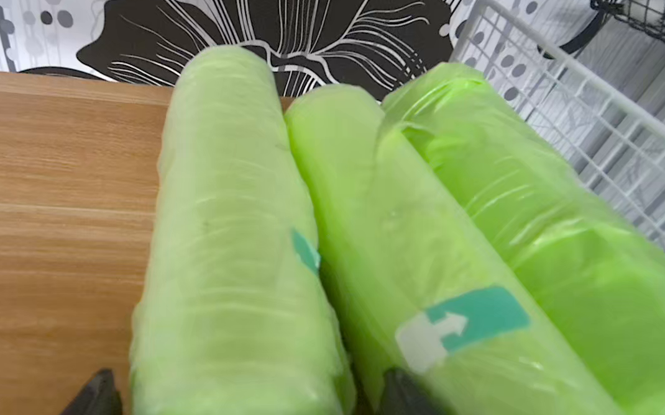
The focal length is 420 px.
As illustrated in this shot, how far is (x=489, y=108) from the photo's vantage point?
17.5 centimetres

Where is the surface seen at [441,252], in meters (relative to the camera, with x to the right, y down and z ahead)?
(0.025, 0.009, 0.109)

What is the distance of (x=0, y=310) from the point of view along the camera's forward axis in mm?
119

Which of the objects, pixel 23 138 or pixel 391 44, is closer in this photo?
pixel 23 138

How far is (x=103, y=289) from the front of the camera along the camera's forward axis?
0.438 ft

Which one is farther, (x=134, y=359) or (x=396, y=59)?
(x=396, y=59)

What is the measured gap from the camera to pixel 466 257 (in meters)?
0.108

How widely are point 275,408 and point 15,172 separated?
15.0 centimetres

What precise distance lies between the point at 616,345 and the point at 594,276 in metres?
0.016

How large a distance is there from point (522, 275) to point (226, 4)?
28.1 cm

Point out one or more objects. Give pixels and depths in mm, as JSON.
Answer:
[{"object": "labelled green roll", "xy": [421, 284], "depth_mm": 105}]

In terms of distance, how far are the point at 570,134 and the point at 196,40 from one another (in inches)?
15.74

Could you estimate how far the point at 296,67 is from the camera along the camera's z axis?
367mm

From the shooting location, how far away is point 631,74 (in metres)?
0.454

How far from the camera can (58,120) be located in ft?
0.593

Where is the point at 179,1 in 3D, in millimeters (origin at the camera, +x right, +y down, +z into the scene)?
(-121, -152, 299)

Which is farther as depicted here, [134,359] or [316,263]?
[316,263]

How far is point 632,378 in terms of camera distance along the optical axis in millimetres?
111
